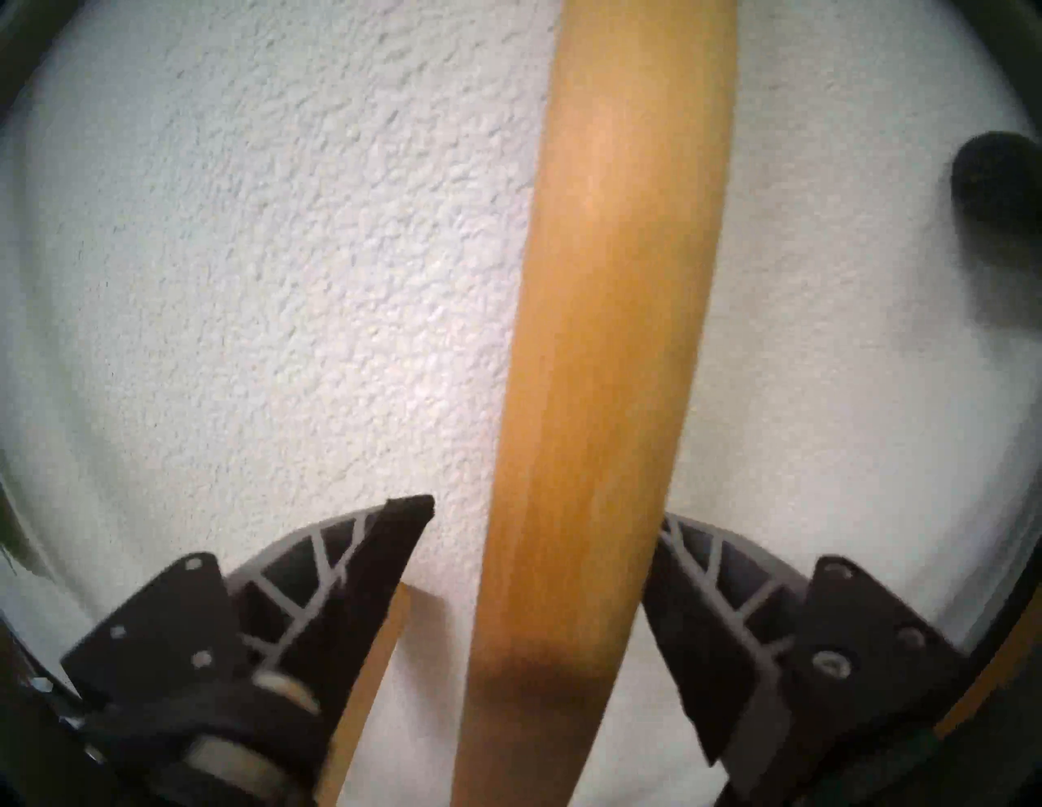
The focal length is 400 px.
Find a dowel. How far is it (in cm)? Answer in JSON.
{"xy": [609, 280], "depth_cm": 5.3}
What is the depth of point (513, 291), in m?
0.118
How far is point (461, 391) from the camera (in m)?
0.132
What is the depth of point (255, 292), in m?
0.122
